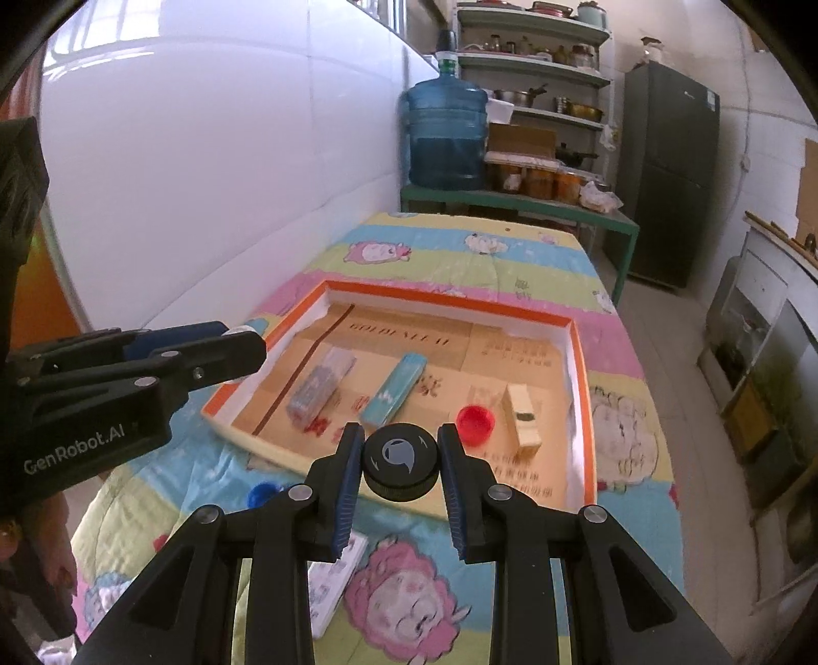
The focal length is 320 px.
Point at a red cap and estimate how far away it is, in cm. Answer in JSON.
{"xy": [475, 420], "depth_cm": 24.0}
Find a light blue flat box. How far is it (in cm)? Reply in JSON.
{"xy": [393, 390], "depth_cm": 25.8}
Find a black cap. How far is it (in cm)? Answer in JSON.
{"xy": [401, 461], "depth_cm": 10.8}
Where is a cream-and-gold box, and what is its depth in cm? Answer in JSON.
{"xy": [522, 416], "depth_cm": 22.8}
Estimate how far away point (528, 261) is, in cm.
50.2
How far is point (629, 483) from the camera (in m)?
0.190
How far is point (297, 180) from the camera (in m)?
0.443
